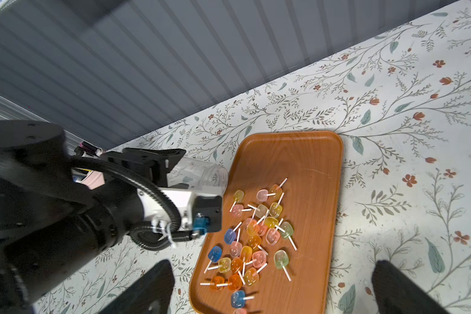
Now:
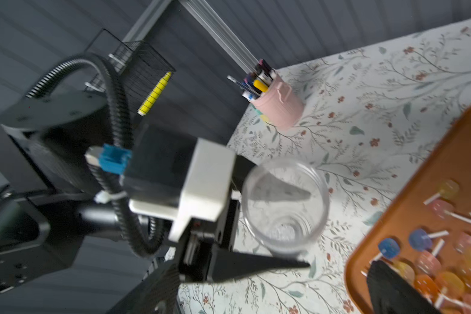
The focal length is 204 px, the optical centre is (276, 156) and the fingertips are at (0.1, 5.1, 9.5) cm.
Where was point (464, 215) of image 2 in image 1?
[247, 208]
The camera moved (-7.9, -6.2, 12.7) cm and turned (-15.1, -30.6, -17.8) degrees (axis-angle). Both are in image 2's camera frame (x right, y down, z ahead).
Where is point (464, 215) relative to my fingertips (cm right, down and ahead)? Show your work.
Same point in image 1: (247, 208)
Lens distortion: small
Without the rotation = (247, 208) rotated by (15.1, 30.6, 17.8) degrees = (352, 160)
Disparity in x = 352 − 464 = -112 px
Pixels from centre = 352 − 276 = 76 px
Depth = (focal length × move right − pixels from centre × move ahead) / disparity = (204 × (-7.9) − 76 × 12.7) / (-112) = (-1611.6 − 965.2) / (-112) = -2576.8 / (-112) = 23.0 cm
Right of the camera ≈ 21.3 cm
Down from the camera ≈ 6.2 cm
Offset = (right, down, depth) − fingertips = (21.3, 6.2, 23.0) − (0.1, 5.1, 9.5) = (21.2, 1.1, 13.5) cm
Between the fingers? no
